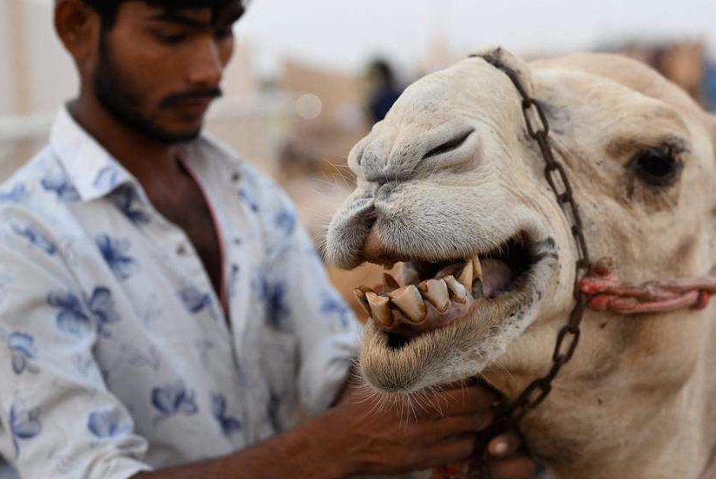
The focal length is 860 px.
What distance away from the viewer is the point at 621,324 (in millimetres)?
1468

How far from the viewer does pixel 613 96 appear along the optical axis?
1.53m

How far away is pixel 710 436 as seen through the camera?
5.59ft

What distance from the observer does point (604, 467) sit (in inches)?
61.5

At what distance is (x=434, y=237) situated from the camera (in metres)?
1.11

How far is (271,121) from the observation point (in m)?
12.5

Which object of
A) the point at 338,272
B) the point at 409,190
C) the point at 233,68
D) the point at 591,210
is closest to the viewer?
the point at 409,190

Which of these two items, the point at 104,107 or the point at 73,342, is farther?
the point at 104,107

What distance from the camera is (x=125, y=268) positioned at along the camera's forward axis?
1.70m

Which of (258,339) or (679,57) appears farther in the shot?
(679,57)

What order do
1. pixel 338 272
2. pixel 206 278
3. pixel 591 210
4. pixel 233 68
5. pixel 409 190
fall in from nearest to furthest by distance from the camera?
pixel 409 190
pixel 591 210
pixel 206 278
pixel 338 272
pixel 233 68

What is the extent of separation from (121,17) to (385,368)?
1.01 metres

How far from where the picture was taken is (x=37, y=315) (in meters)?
1.51

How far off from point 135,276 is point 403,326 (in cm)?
73

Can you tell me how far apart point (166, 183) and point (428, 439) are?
0.90m

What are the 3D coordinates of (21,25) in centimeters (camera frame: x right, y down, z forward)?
(-317, -202, 834)

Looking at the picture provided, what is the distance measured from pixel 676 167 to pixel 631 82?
0.23m

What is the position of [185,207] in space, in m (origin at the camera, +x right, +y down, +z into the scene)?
(-0.38, -0.07, 1.96)

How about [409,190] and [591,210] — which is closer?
[409,190]

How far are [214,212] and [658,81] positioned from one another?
99cm

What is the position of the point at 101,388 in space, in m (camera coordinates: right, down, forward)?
(-0.43, 0.25, 1.50)

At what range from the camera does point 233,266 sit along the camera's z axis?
186 centimetres

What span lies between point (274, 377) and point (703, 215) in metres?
1.00
